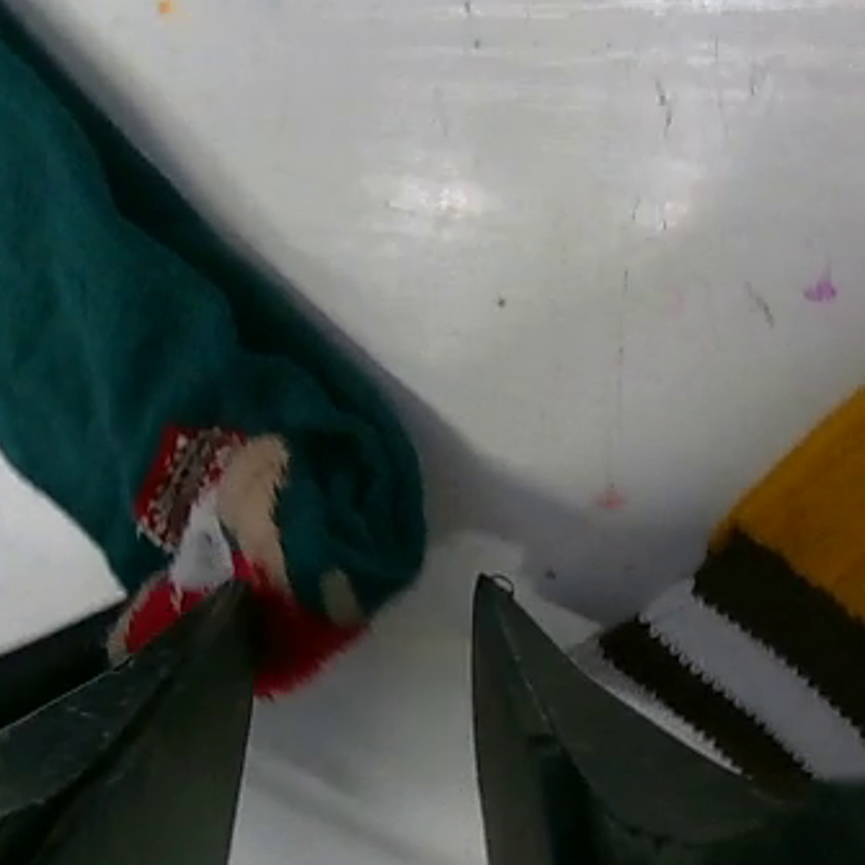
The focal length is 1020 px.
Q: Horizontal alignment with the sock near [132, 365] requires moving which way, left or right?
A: left
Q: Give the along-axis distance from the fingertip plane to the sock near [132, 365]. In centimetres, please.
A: 3.9 centimetres
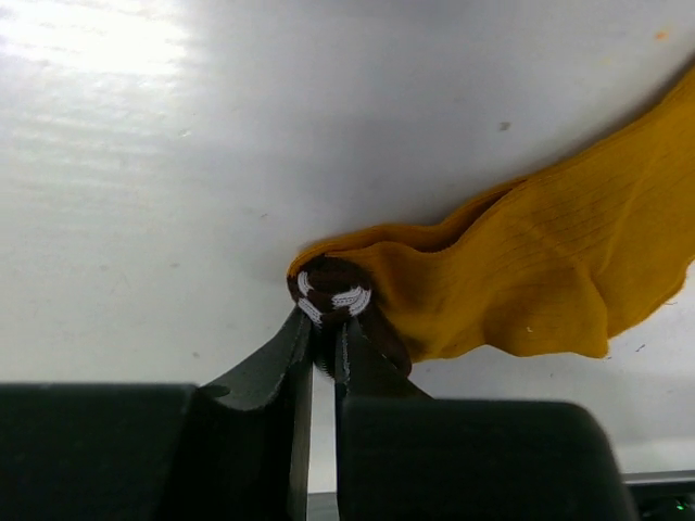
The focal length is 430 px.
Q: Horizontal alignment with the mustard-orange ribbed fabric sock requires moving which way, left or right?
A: right
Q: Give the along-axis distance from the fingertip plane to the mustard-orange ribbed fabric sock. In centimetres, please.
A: 2.0 centimetres
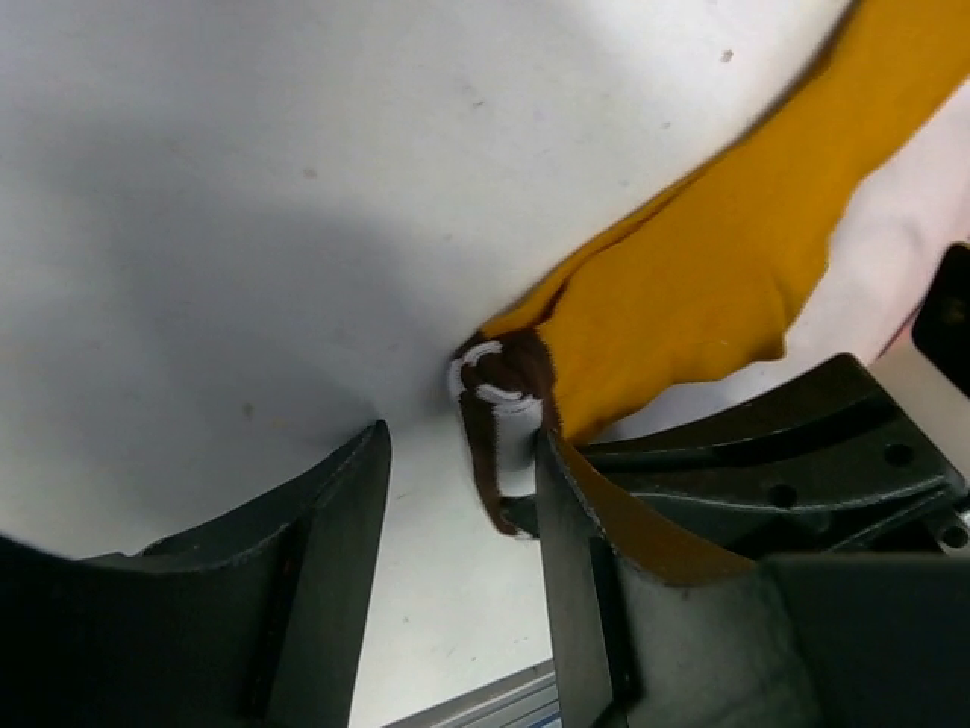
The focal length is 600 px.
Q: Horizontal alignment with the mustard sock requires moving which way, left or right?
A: right
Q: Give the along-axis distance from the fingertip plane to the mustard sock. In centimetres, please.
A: 6.1 centimetres
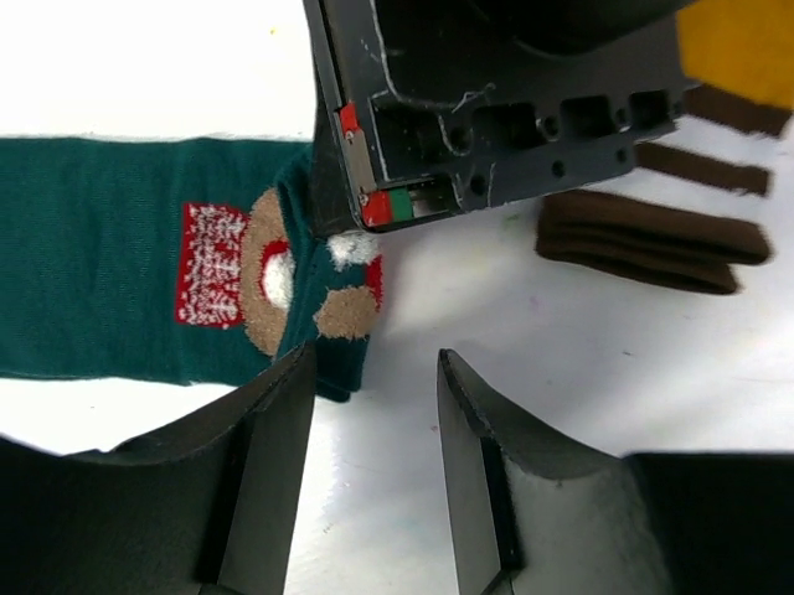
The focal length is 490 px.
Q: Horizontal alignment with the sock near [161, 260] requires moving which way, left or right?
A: left
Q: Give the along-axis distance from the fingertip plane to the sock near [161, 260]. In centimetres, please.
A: 3.2 centimetres
